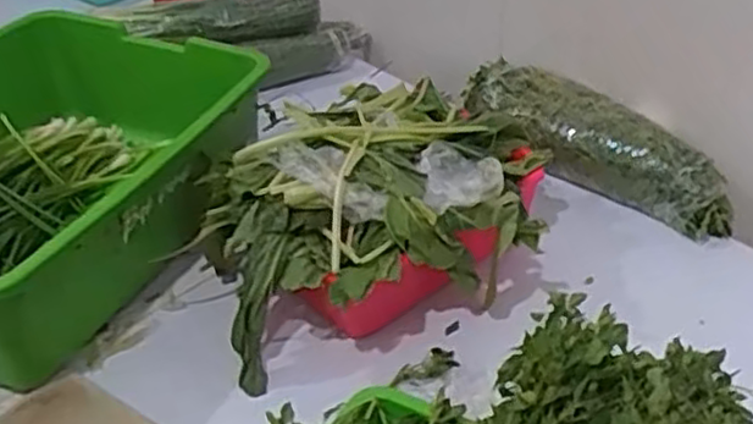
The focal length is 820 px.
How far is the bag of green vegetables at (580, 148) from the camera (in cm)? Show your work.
Endpoints: (466, 83), (733, 209)
True size ≈ 37.3 cm
Apparent size = √((733 − 466)² + (209 − 83)²) = 295 px
Distance from the camera = focal length × true size / apparent size = 820 × 37.3 / 295 = 103.7 cm
